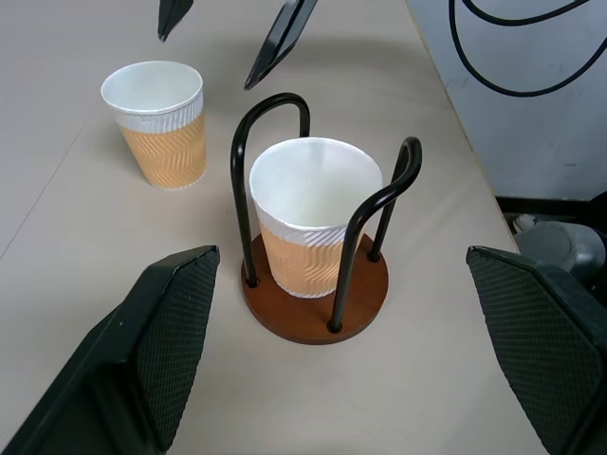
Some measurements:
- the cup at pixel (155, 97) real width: 60mm.
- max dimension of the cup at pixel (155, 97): 99mm.
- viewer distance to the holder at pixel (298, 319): 247mm.
